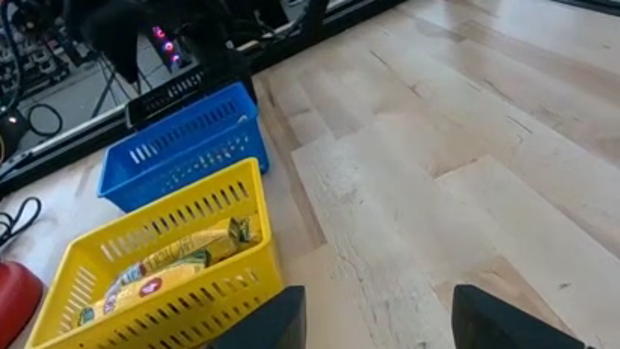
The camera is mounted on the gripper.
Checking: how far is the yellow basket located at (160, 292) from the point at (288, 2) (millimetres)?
Around 904 mm

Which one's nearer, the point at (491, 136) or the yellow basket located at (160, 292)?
The yellow basket located at (160, 292)

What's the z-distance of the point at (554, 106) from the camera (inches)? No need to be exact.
Around 14 in

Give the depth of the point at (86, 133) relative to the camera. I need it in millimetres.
Around 762 mm

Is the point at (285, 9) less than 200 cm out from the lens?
Yep

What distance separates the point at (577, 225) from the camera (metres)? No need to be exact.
Around 0.26 m

